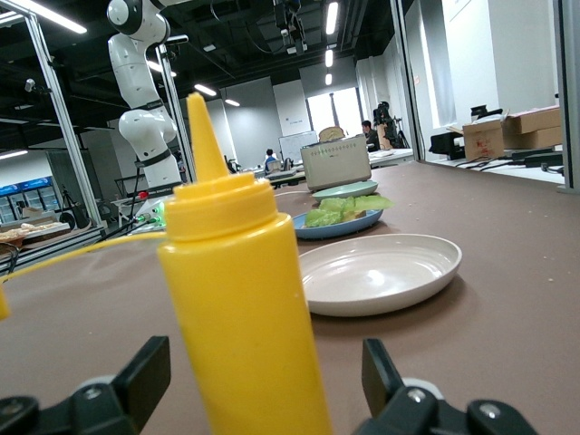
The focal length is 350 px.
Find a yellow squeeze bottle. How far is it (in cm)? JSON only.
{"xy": [228, 256], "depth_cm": 10.9}
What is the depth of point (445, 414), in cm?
10.2
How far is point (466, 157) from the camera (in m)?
1.35
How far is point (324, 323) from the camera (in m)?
0.32
